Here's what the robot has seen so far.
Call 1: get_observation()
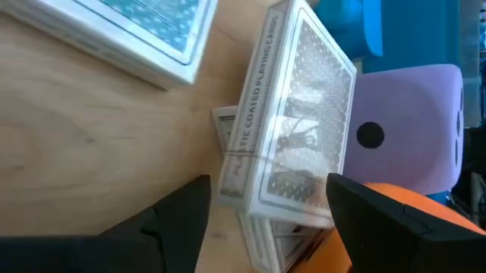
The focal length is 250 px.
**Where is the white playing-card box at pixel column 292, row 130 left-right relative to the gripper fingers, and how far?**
Around 0.3 in right.

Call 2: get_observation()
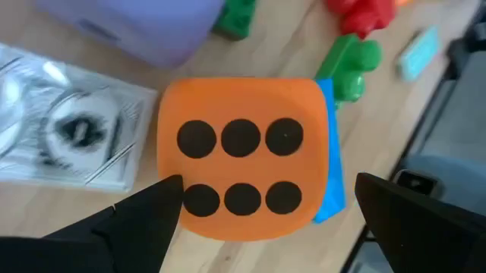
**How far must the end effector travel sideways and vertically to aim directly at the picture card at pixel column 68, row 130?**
Correction is 4.2 in left and 0.6 in up.

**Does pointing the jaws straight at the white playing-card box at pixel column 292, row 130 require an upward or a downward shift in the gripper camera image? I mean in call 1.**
Up, in the image.

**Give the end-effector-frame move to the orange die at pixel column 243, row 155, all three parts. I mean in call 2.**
Go 0.4 in left, 0.5 in up and 0.1 in forward.

